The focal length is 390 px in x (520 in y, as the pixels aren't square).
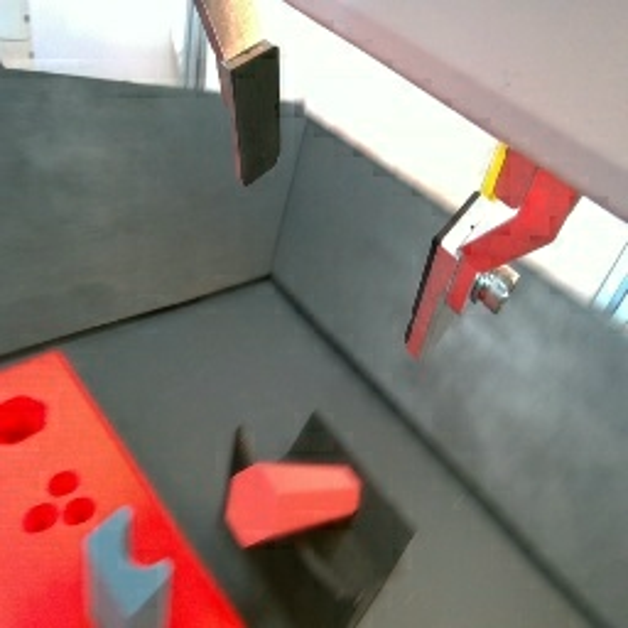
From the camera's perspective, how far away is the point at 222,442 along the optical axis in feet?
1.196

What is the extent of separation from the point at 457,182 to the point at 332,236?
0.204 metres

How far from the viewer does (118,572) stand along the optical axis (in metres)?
0.176

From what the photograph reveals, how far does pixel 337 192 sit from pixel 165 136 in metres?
0.245

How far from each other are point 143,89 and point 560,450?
0.558 m

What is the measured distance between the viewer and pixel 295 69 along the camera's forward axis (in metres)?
0.748

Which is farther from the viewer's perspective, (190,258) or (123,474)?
(190,258)

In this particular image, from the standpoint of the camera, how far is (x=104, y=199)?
0.422 metres

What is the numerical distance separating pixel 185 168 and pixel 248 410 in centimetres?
25.3

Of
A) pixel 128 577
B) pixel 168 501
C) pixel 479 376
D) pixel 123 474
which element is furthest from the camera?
pixel 479 376

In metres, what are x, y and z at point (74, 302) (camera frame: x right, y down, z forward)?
(-0.240, -0.011, 0.394)

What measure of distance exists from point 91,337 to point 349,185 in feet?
1.228

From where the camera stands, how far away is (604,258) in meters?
0.480

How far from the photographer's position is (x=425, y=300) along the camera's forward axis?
0.114 m

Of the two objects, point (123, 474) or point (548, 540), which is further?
point (548, 540)

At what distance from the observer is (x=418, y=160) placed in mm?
610

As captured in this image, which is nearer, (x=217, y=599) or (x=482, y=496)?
(x=217, y=599)

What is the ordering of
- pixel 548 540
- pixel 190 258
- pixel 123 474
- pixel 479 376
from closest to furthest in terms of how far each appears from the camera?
pixel 123 474, pixel 548 540, pixel 479 376, pixel 190 258

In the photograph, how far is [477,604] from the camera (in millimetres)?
327

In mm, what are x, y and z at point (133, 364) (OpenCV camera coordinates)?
(-179, 37, 397)

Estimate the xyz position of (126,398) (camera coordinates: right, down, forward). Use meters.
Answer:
(-0.173, 0.059, 0.367)

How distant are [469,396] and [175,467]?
0.317 meters

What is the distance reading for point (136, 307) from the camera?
17.14 inches
